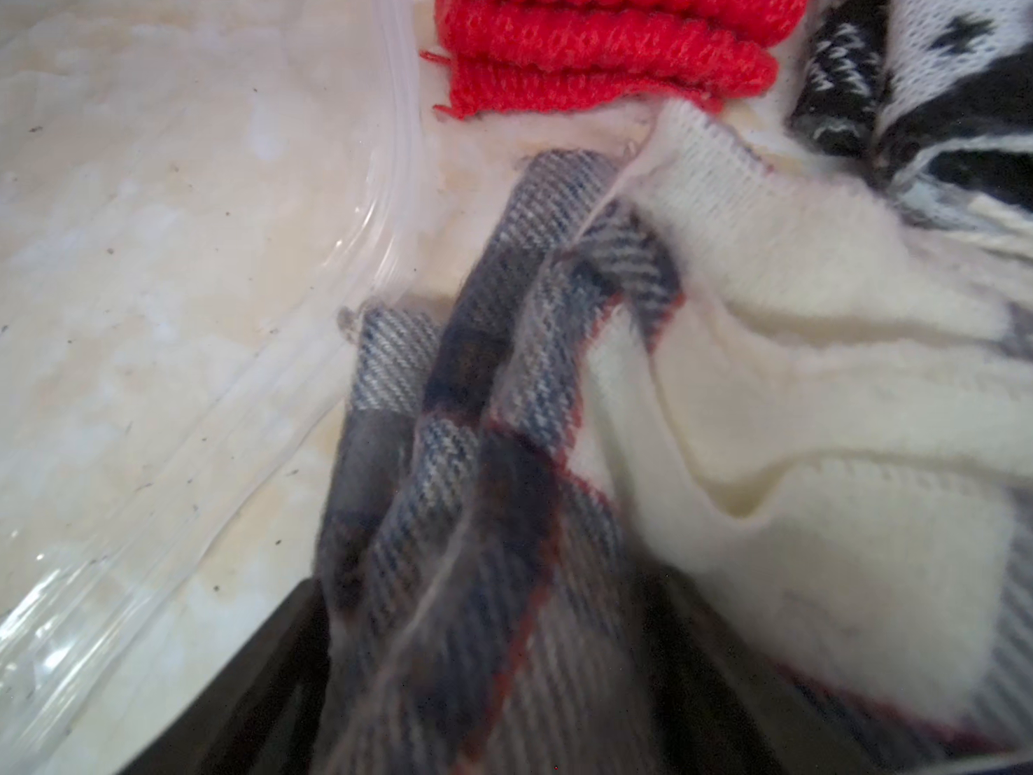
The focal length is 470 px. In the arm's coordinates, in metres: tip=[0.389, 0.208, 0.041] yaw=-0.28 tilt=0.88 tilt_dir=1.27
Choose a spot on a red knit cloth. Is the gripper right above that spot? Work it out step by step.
Red knit cloth: at (574, 20)
Where the gripper would land: (482, 607)
Gap right in the image ≈ 0.027 m
Gap up in the image ≈ 0.156 m
Image right, in the arm's axes = (cos(yaw), sin(yaw)) = (cos(-0.28), sin(-0.28)) = (0.961, -0.276)
Image up, in the arm's axes = (-sin(yaw), cos(yaw)) = (0.276, 0.961)
Move = gap right × image right + gap up × image up = 0.027 × (0.961, -0.276) + 0.156 × (0.276, 0.961) = (0.069, 0.142) m
New position = tip + move = (0.389, 0.208) + (0.069, 0.142) = (0.458, 0.350) m
Length of the move = √(0.069² + 0.142²) = 0.158 m
Lined up (within 0.02 m)? 0.158 ≥ 0.02, so no
